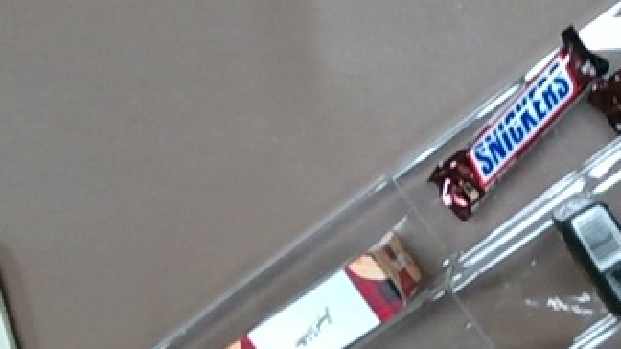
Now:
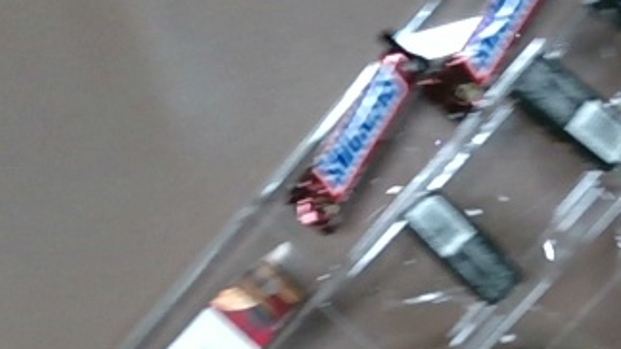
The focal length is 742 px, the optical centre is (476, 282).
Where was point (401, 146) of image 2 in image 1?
[554, 146]
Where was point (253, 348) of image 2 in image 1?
[376, 320]
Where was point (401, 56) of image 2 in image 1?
[576, 56]
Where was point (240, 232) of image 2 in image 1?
[372, 199]
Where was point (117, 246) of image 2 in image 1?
[250, 188]
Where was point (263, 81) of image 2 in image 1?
[428, 53]
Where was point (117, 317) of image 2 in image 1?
[234, 257]
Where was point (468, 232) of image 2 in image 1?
out of view
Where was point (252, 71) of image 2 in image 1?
[419, 42]
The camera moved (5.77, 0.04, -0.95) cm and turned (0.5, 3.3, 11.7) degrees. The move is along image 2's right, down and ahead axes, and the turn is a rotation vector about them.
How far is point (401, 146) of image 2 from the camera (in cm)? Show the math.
Same point in image 1: (554, 146)
Lens distortion: small
Without the rotation = (554, 146) rotated by (-0.5, -3.3, -11.7) degrees = (483, 144)
Parallax in x = 483 − 401 = 82 px
Pixels from centre = 483 − 476 = 7 px
Depth = (focal length × move right − pixels from centre × move ahead) / parallax = (742 × 5.77 − 7 × (-0.95)) / 82 = (4281.34 − (-6.65)) / 82 = 4287.99 / 82 = 52.3 cm
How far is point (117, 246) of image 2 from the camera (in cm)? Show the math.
Same point in image 1: (250, 188)
Lens distortion: small
Without the rotation = (250, 188) rotated by (-0.5, -3.3, -11.7) degrees = (189, 246)
Parallax in x = 189 − 117 = 72 px
Pixels from centre = 189 − 476 = -287 px
Depth = (focal length × move right − pixels from centre × move ahead) / parallax = (742 × 5.77 − (-287) × (-0.95)) / 72 = (4281.34 − 272.65) / 72 = 4008.69 / 72 = 55.7 cm
